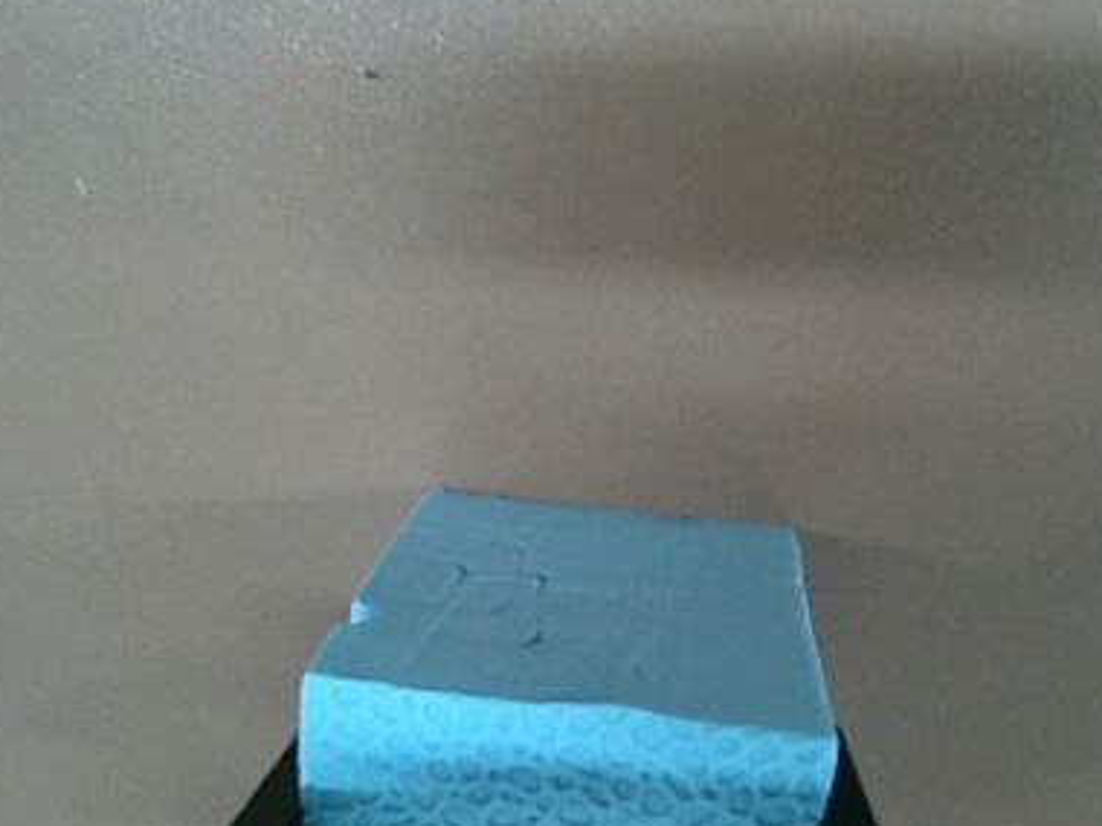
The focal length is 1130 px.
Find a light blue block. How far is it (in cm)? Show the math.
Position in the image: (566, 728)
Endpoints: (303, 783), (830, 783)
Span in pixels = 830 − 303 = 527 px
Actual span ≈ 5.9 cm
Depth = focal length × actual span ÷ span in pixels = 1130 × 5.9 ÷ 527 = 12.7 cm
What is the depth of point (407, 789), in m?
0.12
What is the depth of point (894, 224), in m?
0.16
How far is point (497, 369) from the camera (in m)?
0.17
